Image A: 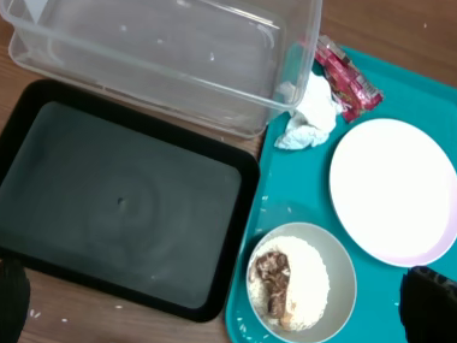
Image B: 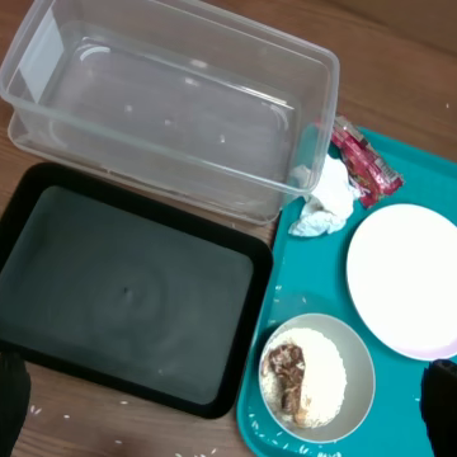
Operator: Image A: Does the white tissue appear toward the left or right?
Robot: right
